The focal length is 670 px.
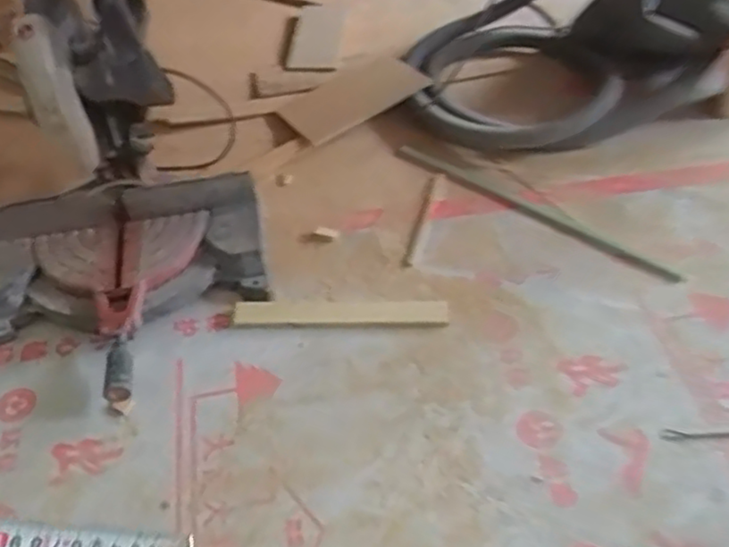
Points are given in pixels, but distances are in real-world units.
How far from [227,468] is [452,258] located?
469mm

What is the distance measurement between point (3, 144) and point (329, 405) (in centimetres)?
84.9

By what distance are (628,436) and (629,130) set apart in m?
0.696

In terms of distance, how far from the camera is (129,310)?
931mm

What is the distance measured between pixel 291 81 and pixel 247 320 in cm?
61.2

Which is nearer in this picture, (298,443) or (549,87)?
(298,443)

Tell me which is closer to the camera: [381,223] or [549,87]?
[381,223]

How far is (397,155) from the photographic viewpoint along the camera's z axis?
125.9 cm

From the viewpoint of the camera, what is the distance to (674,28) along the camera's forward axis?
1274mm

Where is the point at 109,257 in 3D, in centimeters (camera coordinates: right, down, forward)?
(-38.2, -2.3, 99.6)

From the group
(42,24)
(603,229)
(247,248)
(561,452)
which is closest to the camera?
(42,24)

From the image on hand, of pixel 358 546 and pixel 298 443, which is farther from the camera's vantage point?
pixel 298 443

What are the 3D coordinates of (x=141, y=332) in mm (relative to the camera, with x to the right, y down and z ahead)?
(-328, 87, 980)

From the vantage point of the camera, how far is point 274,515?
805 millimetres

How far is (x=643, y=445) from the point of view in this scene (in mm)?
856

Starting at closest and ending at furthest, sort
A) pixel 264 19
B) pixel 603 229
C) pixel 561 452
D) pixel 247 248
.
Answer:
pixel 561 452
pixel 247 248
pixel 603 229
pixel 264 19

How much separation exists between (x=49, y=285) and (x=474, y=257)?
64.4 centimetres

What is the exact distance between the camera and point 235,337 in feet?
3.204

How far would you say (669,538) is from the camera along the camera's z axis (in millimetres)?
773

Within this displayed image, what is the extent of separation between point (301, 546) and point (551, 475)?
31.7cm

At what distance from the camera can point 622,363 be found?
937 mm

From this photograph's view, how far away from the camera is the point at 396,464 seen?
2.757 ft

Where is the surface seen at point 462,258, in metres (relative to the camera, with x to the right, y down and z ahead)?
(0.156, -0.024, 1.062)
